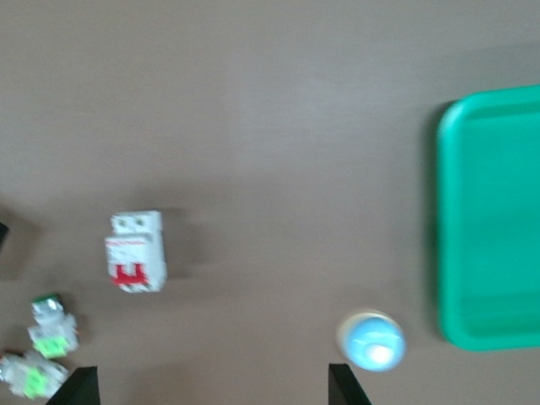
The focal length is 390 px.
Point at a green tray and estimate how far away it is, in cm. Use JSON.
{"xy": [497, 135], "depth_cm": 39.5}
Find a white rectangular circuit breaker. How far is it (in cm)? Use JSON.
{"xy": [137, 266], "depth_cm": 36.4}
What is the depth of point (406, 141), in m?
0.399
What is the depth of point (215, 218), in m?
0.420
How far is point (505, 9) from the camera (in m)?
0.373
